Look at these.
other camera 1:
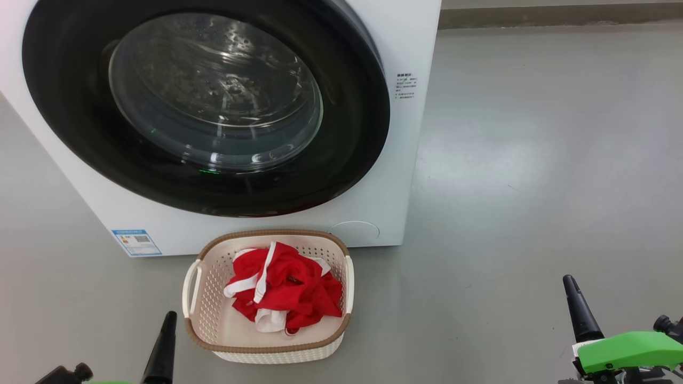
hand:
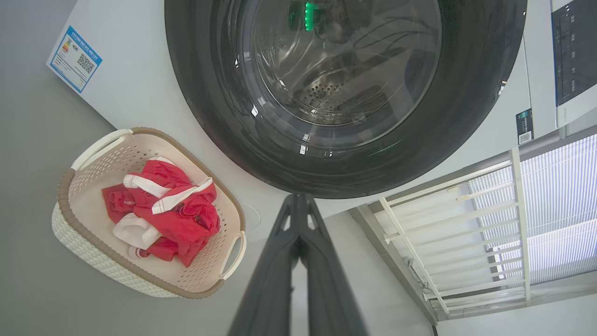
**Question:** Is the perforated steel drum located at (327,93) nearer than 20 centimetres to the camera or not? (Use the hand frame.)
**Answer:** No.

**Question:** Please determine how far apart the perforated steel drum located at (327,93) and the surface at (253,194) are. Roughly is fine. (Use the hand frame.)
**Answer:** 26 centimetres.

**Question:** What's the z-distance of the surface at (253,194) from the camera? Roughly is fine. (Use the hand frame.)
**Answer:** 49 centimetres.

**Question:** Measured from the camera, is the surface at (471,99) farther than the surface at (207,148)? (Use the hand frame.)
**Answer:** No.

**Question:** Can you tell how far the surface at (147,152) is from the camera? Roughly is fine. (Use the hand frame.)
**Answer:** 41 centimetres.

